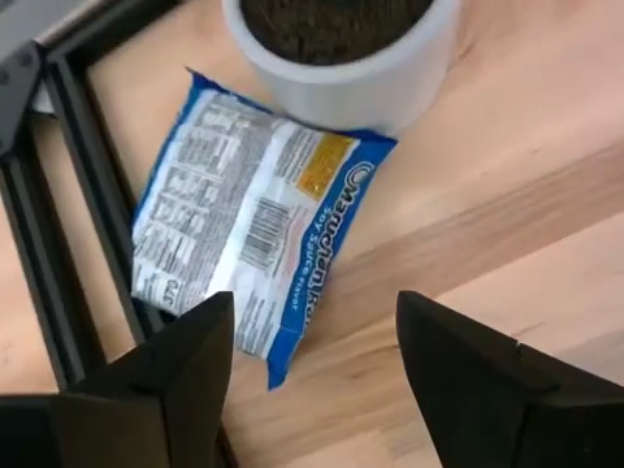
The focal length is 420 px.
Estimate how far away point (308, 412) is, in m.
0.22
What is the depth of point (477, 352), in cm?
7.0
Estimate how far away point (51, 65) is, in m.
0.29
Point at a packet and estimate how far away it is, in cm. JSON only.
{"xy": [259, 182], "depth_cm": 21.4}
